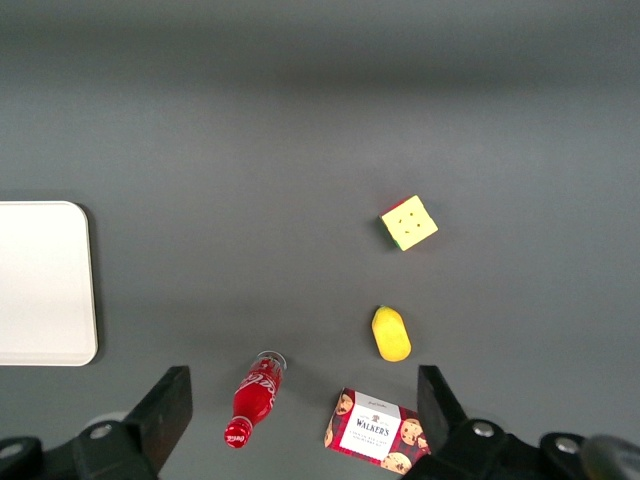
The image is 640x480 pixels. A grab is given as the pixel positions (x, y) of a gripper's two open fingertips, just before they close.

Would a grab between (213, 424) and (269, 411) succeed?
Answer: Yes

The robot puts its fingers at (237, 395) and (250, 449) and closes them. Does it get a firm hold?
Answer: Yes

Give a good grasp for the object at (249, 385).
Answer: [[226, 408], [263, 424]]

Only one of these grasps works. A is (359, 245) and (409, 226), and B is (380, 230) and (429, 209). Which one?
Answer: B

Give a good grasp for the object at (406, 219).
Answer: [[382, 236], [428, 207]]

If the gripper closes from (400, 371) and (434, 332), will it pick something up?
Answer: No

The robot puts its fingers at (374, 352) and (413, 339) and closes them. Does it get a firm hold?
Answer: Yes

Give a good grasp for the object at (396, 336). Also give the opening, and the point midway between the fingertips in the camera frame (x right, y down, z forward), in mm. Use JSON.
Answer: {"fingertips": [[368, 337], [409, 324]], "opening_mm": 66, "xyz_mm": [97, 137, 580]}

